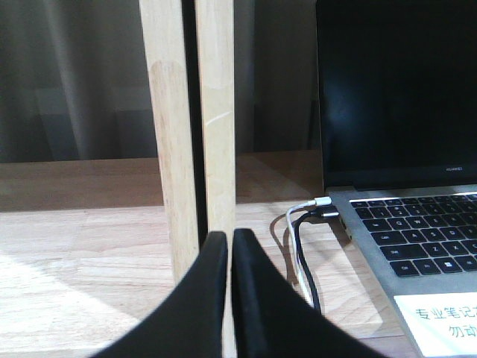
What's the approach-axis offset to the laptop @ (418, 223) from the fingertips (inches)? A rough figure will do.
Looks like 8in.
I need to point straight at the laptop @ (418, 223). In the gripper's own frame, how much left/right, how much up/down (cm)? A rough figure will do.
It's 19cm to the right and 12cm down in the gripper's frame.
